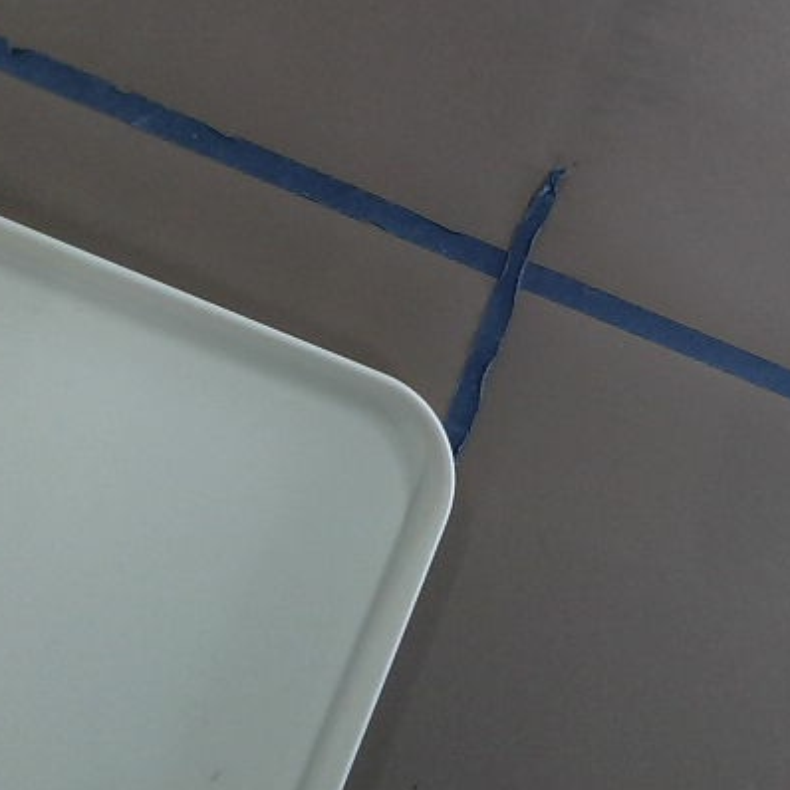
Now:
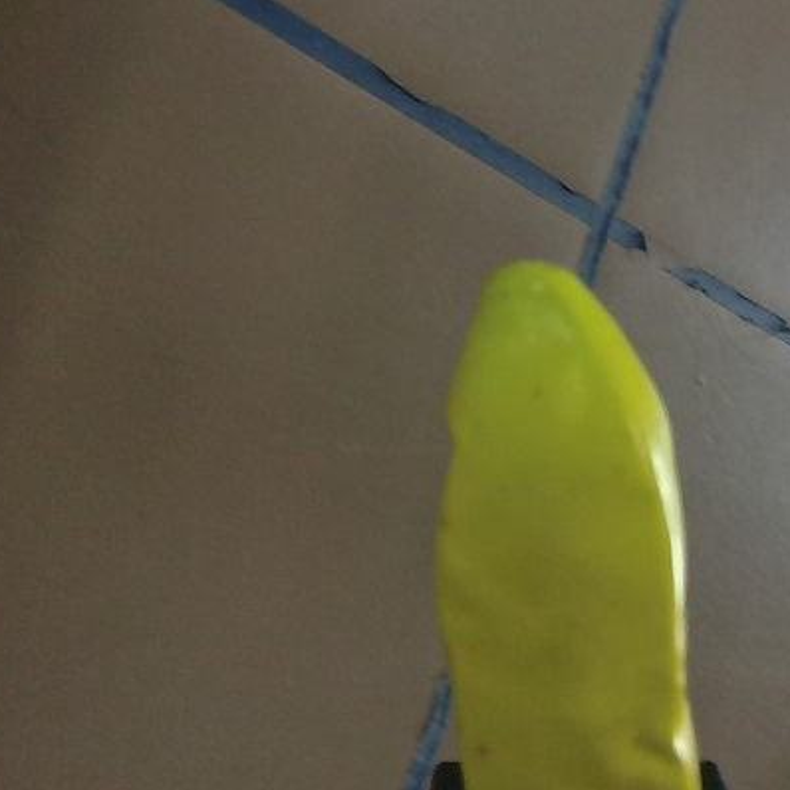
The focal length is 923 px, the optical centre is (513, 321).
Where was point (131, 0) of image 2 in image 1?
out of view
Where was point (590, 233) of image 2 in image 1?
out of view
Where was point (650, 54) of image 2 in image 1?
out of view
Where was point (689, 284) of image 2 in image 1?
out of view
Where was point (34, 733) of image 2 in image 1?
out of view
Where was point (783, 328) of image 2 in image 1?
out of view
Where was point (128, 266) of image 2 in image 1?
out of view
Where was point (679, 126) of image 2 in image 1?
out of view
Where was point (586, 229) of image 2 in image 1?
out of view
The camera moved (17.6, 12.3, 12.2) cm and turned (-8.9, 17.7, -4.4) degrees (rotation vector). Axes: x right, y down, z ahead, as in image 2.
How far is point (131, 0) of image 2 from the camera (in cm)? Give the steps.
Match in image 1: out of view, so can't triangulate
Depth ≈ 27.8 cm
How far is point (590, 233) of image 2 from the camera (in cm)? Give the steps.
Match in image 1: out of view, so can't triangulate
Depth ≈ 38.2 cm
